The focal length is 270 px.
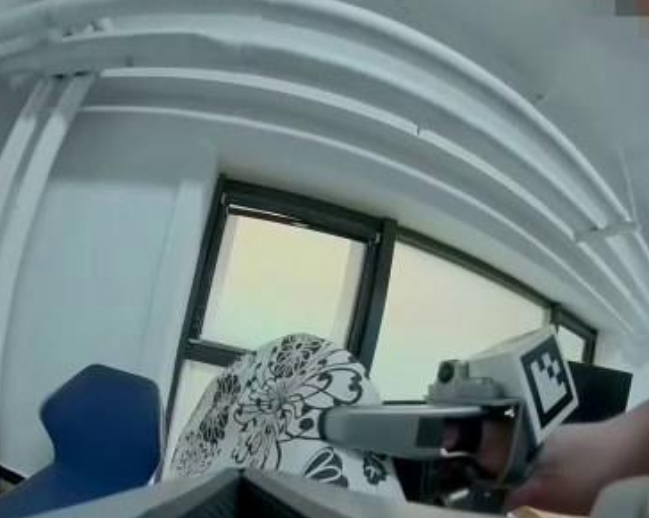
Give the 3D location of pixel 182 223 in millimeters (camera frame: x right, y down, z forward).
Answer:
(-534, -163, 970)

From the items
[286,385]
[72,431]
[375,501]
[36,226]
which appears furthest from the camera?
[36,226]

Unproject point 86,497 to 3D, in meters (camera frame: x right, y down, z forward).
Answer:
(-0.659, 0.681, 0.365)

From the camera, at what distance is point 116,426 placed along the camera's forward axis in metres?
0.528

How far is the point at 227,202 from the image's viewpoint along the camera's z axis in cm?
131.7

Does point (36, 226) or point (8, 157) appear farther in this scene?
point (36, 226)

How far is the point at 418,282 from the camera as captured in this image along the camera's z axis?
5.174ft

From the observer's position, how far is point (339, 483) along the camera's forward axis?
0.124 m

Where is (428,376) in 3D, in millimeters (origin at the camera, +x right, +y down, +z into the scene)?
(622, 624, 1467)

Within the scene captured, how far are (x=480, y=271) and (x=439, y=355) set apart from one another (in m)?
0.593

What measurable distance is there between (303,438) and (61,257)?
124.2 centimetres

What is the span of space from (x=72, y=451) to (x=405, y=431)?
1.013 metres

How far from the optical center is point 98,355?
0.746 m

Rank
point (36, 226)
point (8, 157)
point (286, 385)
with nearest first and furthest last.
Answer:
point (286, 385), point (8, 157), point (36, 226)

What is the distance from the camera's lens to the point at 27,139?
0.667 m

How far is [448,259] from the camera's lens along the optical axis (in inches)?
65.64

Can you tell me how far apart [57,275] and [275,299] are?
40.39 inches

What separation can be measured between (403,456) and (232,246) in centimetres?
130.9

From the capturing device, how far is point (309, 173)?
126.5 cm

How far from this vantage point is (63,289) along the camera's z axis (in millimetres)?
758

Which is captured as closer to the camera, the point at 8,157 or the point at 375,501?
the point at 375,501

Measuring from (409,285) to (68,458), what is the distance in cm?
175.6

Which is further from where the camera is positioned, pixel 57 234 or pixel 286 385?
pixel 57 234
